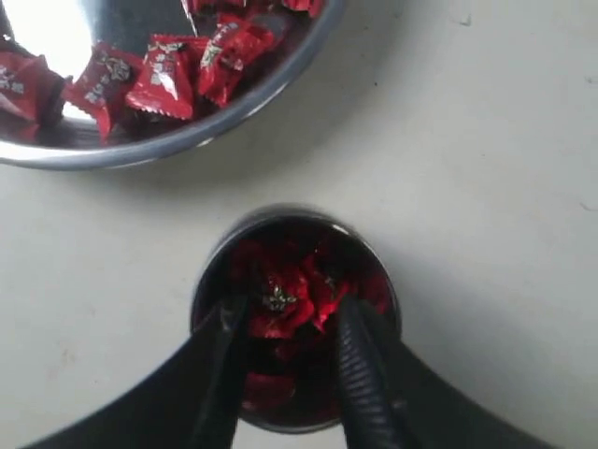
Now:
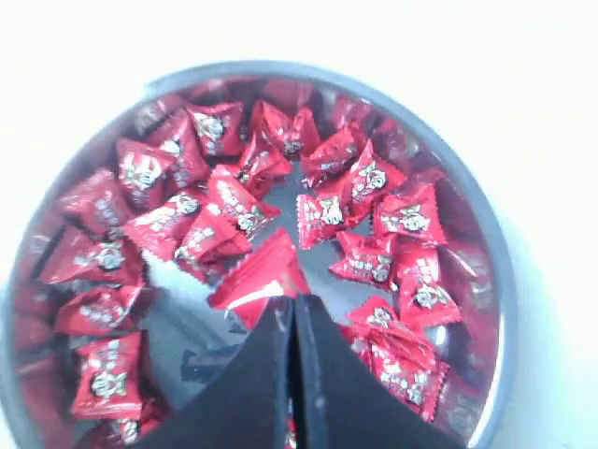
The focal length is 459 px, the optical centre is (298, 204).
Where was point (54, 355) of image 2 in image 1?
out of view
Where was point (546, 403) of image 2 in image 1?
out of view
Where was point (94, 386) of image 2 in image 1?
out of view
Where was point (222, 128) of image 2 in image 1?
out of view
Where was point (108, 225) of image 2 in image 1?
out of view
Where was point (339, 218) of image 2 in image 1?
out of view
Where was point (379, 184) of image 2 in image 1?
out of view
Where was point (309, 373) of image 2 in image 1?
on the gripper
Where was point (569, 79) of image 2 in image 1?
out of view
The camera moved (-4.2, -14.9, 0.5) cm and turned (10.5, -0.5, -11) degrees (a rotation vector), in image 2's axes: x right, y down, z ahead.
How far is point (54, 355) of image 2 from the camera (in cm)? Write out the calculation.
Same point in image 1: out of view, so can't triangulate
Depth ≈ 21.4 cm
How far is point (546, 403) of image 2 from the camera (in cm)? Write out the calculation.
Same point in image 1: out of view, so can't triangulate
Depth ≈ 23.7 cm
